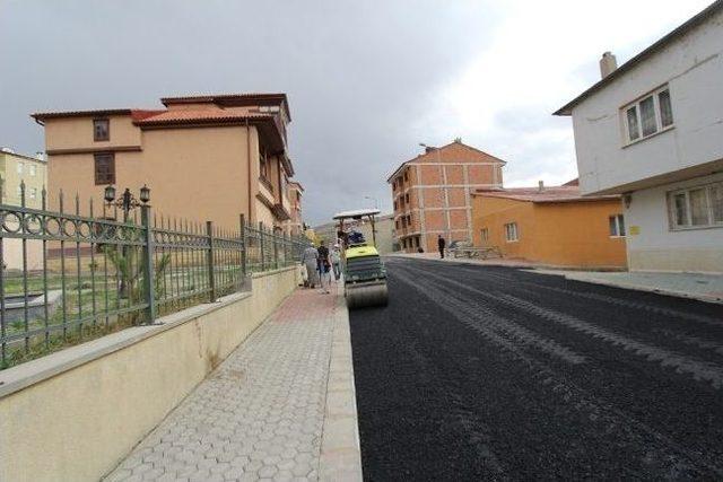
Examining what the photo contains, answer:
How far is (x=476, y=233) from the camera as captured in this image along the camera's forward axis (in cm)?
3481

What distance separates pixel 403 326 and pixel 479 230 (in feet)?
88.3

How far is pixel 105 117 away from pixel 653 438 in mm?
27038

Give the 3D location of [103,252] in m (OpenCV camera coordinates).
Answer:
(-2.39, 0.10, 4.17)

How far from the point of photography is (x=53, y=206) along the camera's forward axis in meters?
24.9

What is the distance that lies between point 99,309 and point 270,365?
2602 millimetres

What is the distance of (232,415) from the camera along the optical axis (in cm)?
437

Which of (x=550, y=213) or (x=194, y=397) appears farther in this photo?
(x=550, y=213)

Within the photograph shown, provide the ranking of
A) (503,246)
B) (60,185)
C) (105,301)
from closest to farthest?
(105,301)
(60,185)
(503,246)

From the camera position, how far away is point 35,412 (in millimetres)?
2684

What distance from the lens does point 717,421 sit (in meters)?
3.61

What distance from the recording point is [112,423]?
3.45 meters

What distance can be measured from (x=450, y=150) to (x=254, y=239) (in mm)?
47968

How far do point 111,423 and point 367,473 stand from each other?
1985 millimetres

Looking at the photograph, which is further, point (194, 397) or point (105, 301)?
point (194, 397)

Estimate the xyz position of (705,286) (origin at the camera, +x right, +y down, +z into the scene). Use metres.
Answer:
(8.27, 1.09, 10.83)

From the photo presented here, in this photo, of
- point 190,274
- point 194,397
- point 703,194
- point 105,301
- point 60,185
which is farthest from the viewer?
point 60,185

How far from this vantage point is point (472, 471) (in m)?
3.11

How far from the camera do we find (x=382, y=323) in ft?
29.6

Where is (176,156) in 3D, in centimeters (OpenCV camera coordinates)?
(-947, -435, 2309)

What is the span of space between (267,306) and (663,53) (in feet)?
41.0

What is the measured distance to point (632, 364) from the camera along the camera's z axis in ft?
17.2

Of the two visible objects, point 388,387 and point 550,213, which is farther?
point 550,213
